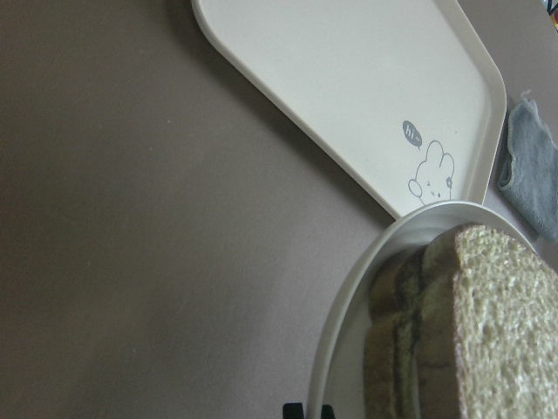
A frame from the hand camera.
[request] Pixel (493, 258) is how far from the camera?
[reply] 0.163 meters
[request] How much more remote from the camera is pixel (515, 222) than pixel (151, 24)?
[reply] 0.228 meters
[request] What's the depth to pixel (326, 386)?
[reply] 0.168 meters
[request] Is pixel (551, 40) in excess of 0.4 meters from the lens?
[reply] yep
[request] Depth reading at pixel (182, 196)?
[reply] 0.218 meters
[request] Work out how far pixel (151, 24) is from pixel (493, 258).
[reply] 0.200 meters
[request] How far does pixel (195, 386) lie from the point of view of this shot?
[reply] 0.214 meters
